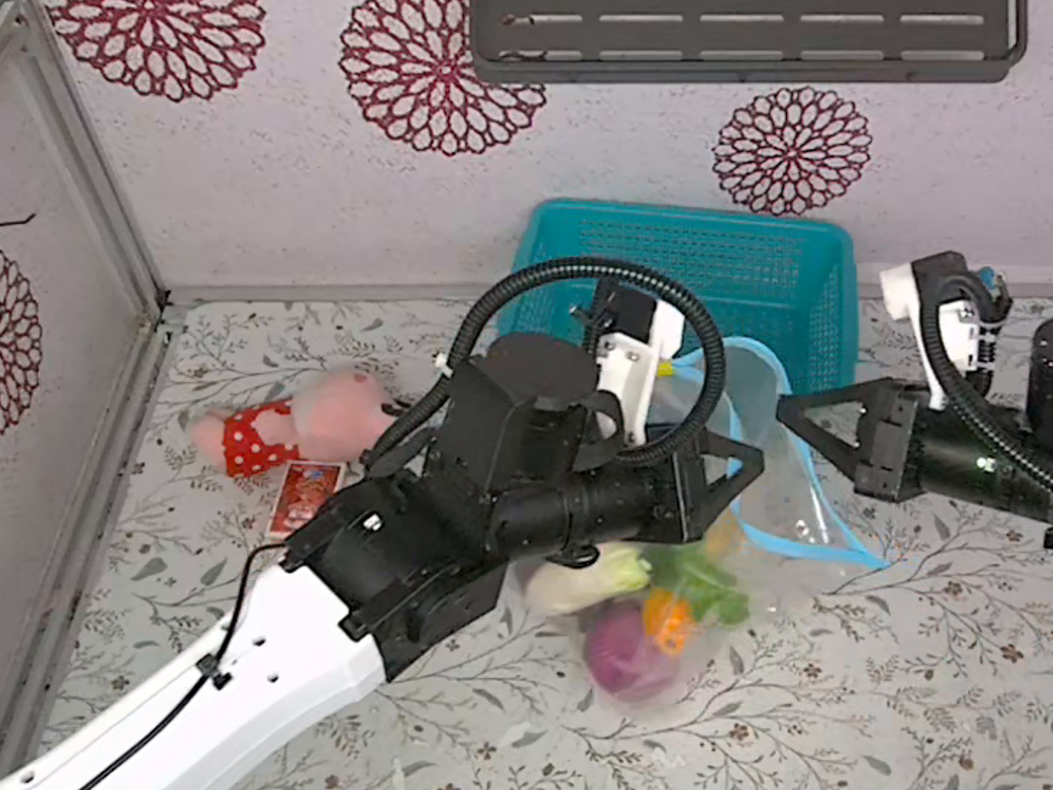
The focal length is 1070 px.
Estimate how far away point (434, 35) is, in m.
1.033
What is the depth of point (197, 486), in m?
1.072
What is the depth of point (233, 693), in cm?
45.1
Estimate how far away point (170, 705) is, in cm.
44.5
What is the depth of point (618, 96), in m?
1.093
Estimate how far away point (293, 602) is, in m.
0.478
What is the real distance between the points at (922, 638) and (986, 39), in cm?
54.0
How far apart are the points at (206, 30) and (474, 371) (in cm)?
70.0
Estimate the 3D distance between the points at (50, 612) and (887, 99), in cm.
97.2
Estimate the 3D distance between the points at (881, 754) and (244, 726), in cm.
60.9
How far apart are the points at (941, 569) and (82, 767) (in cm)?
78.2
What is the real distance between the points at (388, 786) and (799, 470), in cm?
44.7
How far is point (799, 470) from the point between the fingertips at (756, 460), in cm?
3.9
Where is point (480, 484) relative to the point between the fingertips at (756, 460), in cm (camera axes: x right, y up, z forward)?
-15.3, -0.2, -16.2
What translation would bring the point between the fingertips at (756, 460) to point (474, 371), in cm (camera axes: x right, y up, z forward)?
-15.5, 5.2, -17.0
